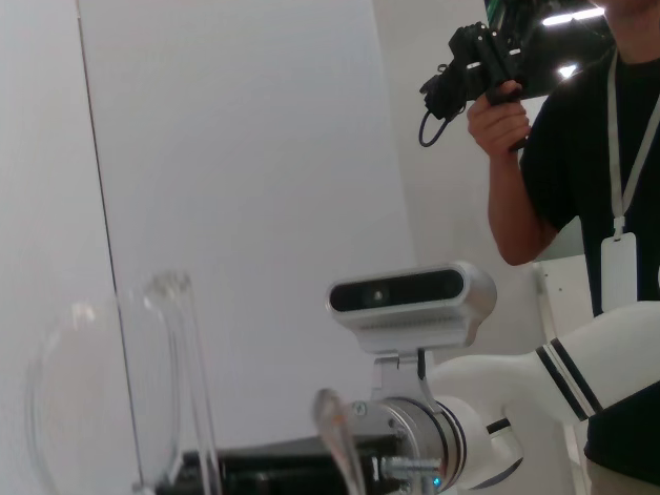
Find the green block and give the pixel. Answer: This photo doesn't show any green block.
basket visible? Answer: Nope.
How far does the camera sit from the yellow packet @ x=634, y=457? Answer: I can't find the yellow packet in this picture.
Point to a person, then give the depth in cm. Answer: x=583, y=173, 90.5 cm
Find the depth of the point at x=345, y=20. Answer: Somewhere near 80.1 cm.
